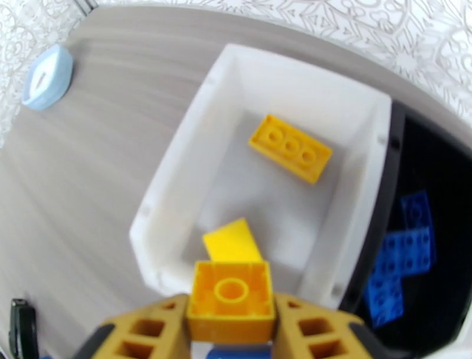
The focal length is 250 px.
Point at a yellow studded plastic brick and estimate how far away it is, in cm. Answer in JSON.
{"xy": [277, 140], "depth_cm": 20.0}
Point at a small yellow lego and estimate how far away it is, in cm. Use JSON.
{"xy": [230, 309], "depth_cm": 8.1}
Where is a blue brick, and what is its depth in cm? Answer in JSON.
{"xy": [415, 205], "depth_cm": 16.1}
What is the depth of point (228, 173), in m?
0.21
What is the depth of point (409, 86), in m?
0.21
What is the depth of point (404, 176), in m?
0.19
